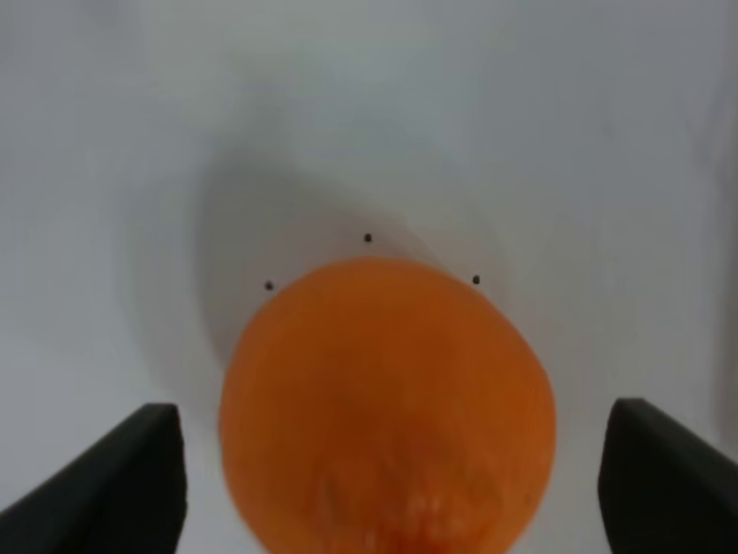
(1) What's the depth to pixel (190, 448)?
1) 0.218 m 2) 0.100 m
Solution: 1
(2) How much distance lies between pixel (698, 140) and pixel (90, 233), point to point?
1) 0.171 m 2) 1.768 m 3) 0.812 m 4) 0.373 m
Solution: 1
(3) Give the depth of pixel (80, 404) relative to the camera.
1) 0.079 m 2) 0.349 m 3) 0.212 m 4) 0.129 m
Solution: 3
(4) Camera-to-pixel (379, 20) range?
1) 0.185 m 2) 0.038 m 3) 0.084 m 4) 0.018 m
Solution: 1
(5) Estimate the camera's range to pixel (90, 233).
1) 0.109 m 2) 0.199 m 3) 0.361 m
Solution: 2
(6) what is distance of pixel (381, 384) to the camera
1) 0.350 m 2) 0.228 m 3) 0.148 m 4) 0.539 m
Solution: 3
